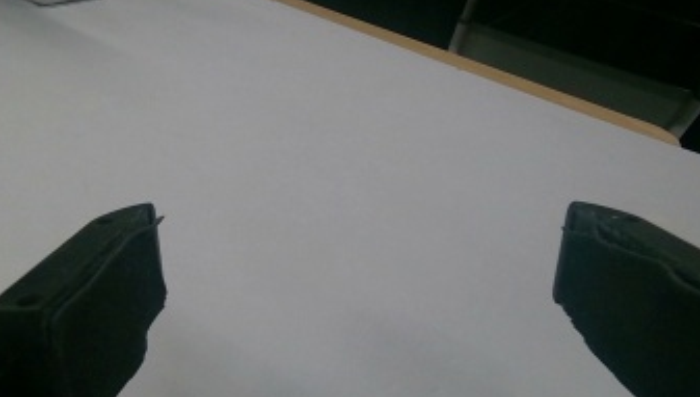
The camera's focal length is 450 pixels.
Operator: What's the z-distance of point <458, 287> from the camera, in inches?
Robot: 7.8 in.
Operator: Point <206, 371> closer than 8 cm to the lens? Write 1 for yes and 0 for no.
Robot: 0
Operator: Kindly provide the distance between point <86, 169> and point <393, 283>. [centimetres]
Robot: 14.9 cm.
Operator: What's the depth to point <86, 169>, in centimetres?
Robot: 20.0 cm.
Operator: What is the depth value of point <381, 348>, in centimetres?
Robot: 16.5 cm.
